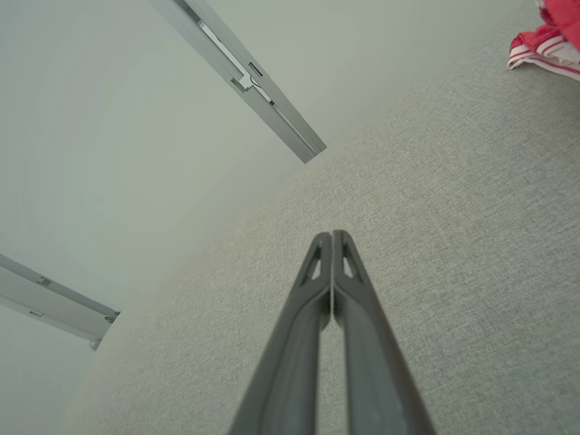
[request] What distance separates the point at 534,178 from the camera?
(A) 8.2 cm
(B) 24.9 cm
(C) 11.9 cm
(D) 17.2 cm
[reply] (D)
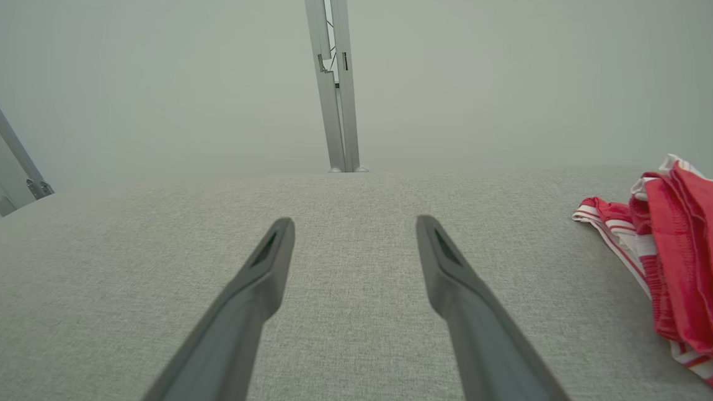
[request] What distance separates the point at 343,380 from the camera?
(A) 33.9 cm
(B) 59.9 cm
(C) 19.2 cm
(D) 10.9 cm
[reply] (C)
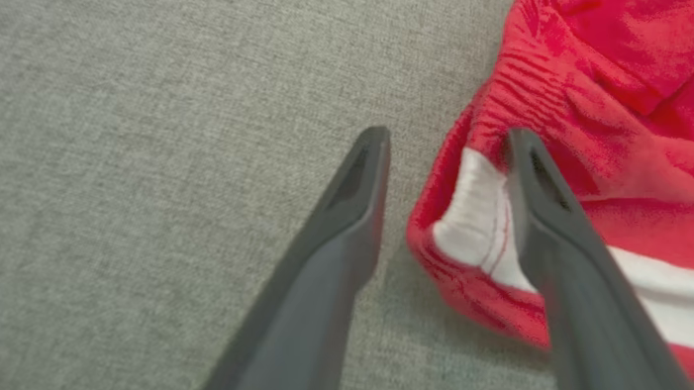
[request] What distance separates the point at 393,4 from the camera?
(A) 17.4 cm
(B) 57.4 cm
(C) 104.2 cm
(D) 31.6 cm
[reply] (A)
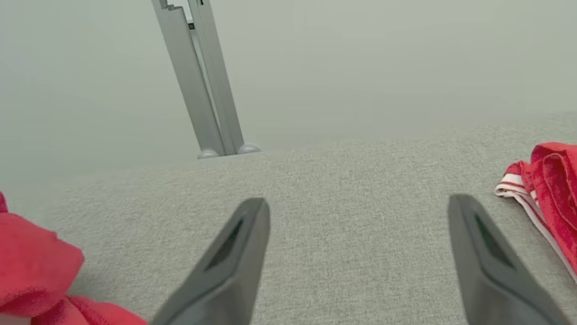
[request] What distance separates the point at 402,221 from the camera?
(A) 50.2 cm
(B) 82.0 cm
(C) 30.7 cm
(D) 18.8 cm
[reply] (C)
